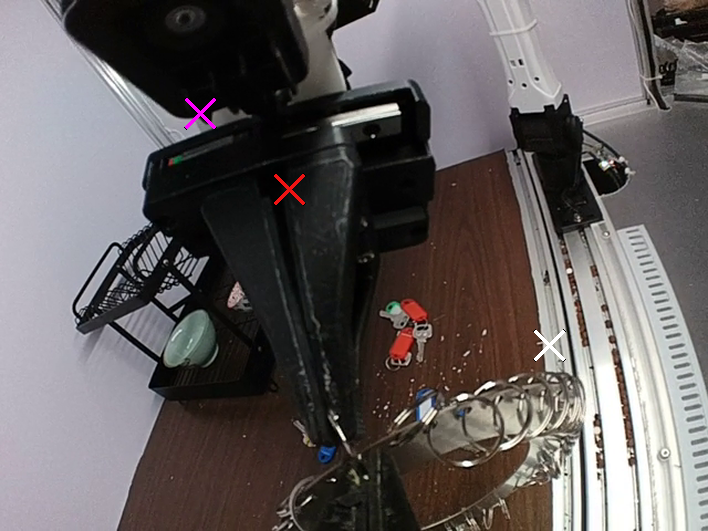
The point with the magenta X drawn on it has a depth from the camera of seven centimetres.
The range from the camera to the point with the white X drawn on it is thirty-six centimetres.
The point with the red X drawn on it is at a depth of ten centimetres.
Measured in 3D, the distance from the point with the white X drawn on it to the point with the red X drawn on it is thirty-six centimetres.
